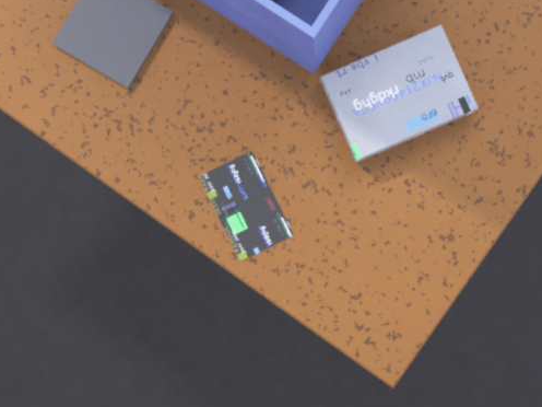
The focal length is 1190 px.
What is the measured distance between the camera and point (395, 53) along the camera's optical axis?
3.464ft

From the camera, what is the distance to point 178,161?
108.2 centimetres

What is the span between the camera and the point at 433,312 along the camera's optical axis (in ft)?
3.501

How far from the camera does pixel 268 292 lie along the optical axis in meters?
1.073

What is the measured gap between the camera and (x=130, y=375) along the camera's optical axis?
194.4cm

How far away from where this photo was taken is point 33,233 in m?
1.962

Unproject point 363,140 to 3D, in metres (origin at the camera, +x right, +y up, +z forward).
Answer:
(0.082, 0.056, 1.053)

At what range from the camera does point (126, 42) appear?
108.4 centimetres

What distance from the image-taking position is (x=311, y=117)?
3.544 ft

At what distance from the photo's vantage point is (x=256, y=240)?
1.075 meters

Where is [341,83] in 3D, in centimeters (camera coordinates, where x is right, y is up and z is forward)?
(6.3, 10.6, 105.6)

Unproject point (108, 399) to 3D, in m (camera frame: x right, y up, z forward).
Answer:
(-0.264, -0.319, 1.943)
